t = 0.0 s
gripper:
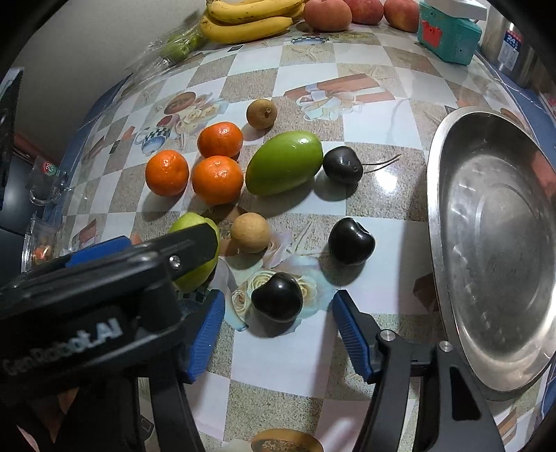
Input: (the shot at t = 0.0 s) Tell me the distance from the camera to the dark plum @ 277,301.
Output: 0.114 m.
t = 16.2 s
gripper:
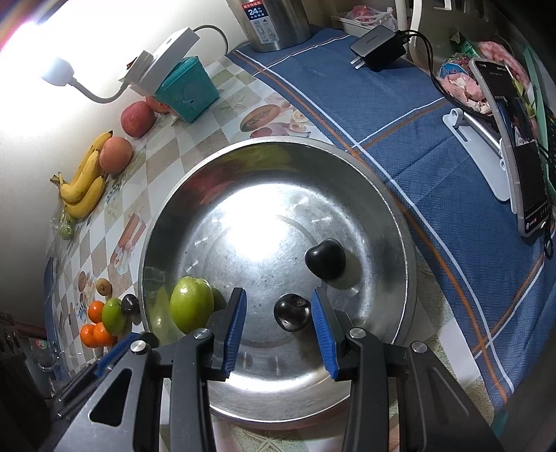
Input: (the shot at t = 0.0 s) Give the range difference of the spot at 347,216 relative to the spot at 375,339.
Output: 0.063 m.
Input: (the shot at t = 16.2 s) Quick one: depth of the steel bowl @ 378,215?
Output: 0.134 m.
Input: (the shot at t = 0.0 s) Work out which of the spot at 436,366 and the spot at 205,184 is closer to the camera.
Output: The spot at 436,366.
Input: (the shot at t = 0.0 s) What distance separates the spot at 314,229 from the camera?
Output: 0.140 m.
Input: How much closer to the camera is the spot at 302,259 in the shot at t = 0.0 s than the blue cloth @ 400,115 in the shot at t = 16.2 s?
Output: 0.035 m.
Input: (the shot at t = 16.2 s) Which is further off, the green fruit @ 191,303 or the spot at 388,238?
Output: The green fruit @ 191,303.
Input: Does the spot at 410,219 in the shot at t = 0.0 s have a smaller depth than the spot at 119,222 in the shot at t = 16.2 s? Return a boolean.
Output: True
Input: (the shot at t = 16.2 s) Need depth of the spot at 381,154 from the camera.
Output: 0.169 m.
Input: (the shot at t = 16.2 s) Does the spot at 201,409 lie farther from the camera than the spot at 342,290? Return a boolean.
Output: False
